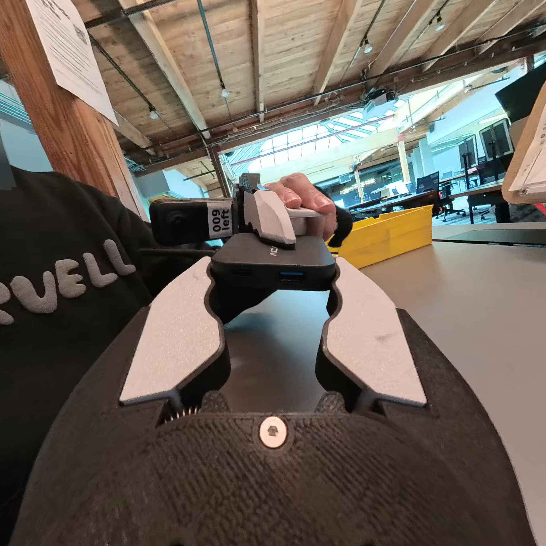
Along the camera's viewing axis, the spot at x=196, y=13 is 260.2 cm out.
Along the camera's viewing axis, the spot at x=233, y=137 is 496.2 cm out.
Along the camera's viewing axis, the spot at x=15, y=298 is 21.3 cm out.
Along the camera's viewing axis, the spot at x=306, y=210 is 15.9 cm out.
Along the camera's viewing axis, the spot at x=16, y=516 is 16.4 cm out.
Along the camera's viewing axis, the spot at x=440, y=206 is 352.7 cm out.
